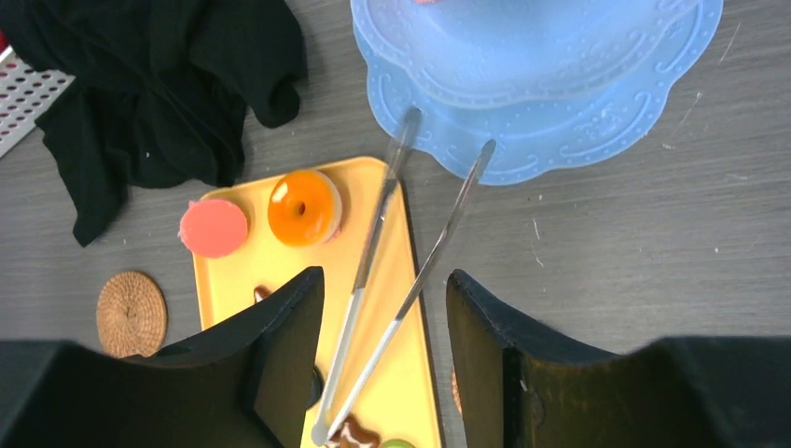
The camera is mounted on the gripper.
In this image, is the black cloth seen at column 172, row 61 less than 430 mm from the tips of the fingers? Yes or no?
Yes.

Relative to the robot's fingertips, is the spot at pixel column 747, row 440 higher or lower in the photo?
Lower.

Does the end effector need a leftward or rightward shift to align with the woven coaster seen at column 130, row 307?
Left.

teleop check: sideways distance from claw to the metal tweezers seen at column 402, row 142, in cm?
1.3 cm right.

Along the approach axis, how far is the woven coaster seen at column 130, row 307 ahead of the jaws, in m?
Approximately 0.130 m.

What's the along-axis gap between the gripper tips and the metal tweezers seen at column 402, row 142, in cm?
Approximately 18.6 cm.

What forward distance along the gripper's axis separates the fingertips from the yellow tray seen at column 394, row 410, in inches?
Approximately 0.8 in.

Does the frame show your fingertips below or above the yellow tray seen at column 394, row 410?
Above.

